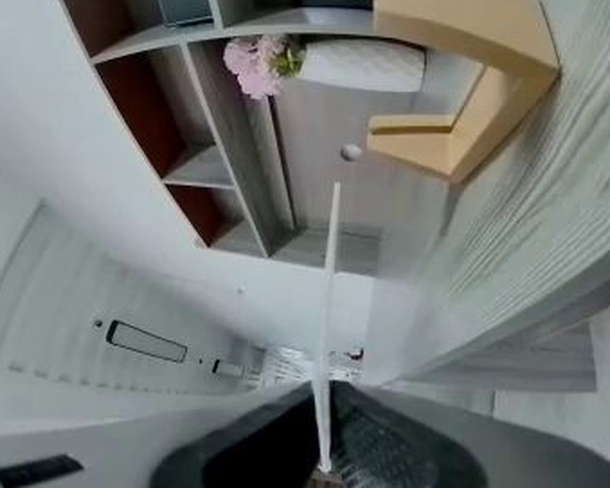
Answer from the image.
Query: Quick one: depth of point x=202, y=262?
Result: 1.62 m
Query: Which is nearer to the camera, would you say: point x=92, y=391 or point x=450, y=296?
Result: point x=450, y=296
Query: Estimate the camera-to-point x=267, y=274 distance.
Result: 1.52 m
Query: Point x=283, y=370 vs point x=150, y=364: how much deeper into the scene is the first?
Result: 1.99 m
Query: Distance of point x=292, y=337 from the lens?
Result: 3.07 m
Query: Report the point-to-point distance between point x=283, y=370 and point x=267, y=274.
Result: 3.88 m
